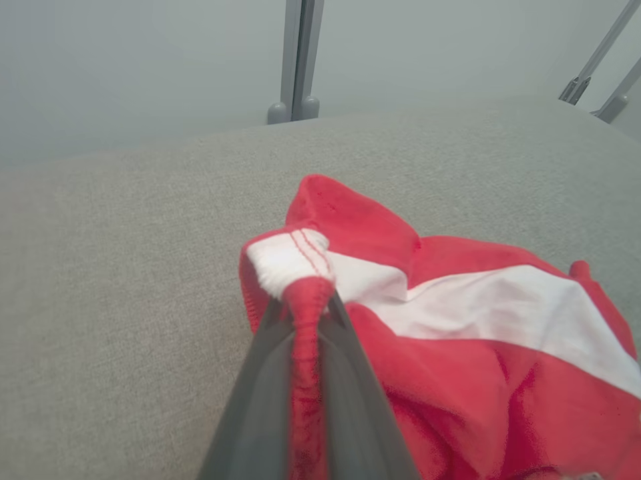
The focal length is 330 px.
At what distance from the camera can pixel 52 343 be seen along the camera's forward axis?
0.16 meters

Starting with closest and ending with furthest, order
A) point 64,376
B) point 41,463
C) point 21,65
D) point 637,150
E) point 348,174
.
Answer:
point 41,463
point 64,376
point 348,174
point 21,65
point 637,150

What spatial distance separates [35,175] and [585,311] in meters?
0.38

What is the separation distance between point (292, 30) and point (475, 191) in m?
0.45

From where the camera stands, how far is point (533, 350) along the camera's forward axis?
0.470 feet

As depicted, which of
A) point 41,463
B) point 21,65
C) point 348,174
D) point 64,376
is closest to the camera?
point 41,463

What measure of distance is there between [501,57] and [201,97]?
75.6 cm

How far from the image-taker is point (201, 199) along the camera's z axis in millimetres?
251

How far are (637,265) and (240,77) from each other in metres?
0.59

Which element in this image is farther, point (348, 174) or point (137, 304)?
point (348, 174)

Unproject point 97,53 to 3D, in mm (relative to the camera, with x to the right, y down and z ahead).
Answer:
(-307, -258, 441)

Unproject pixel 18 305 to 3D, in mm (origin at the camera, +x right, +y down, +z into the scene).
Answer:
(-171, 37, 173)

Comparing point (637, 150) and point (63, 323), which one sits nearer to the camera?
point (63, 323)

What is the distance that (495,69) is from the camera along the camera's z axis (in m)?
0.87

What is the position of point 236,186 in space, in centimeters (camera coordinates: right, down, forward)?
(-6.9, -4.3, 26.7)

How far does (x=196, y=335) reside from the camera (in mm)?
175

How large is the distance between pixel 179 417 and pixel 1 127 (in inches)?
21.12

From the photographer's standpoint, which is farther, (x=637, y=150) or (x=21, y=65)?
(x=637, y=150)

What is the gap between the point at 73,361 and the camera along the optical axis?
0.515 feet

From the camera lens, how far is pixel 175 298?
0.19 meters

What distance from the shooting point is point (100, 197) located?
243mm

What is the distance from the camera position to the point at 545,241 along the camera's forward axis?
27.0 centimetres

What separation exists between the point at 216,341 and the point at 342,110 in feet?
2.18
